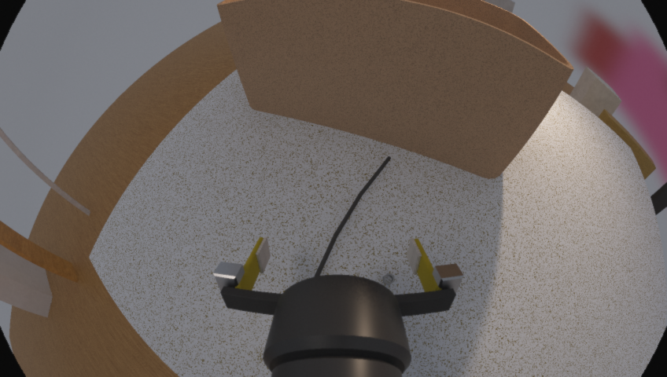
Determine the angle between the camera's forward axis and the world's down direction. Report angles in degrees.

31

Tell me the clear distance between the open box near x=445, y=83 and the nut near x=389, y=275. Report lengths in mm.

150

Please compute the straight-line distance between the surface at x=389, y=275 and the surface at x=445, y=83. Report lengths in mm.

181

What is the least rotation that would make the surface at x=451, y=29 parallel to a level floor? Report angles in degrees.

90

